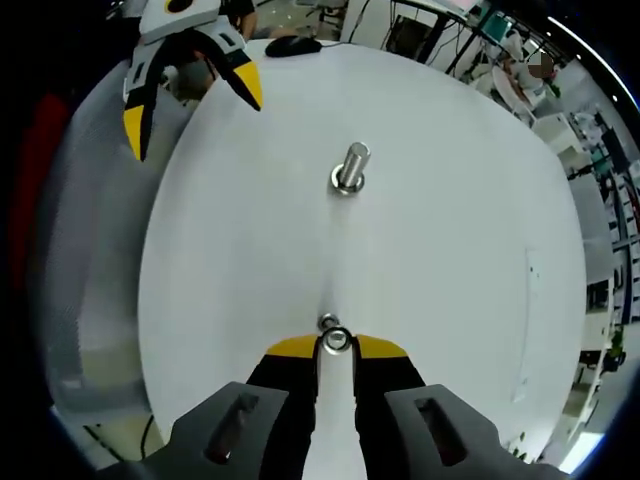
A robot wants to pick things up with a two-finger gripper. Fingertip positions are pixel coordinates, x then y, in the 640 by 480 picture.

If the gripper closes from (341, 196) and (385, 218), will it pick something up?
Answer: No

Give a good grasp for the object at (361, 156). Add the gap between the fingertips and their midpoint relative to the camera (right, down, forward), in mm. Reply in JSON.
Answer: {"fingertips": [[331, 162], [371, 178]], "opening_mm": 40, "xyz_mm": [23, -70, 190]}

